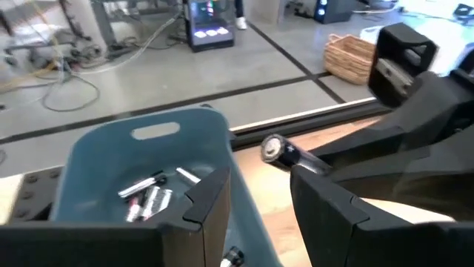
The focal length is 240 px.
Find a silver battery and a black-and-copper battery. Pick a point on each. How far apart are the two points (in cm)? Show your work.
Silver battery: at (149, 182), depth ≈ 26.1 cm
Black-and-copper battery: at (280, 153), depth ≈ 10.6 cm
Gap across the image ≈ 12.4 cm
Depth gap = 26.1 - 10.6 = 15.5 cm
Total distance = √(gap across the image² + depth gap²) = √(12.4² + 15.5²) = 19.8 cm
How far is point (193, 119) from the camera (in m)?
0.255
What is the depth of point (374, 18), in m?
3.289
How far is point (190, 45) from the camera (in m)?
2.444
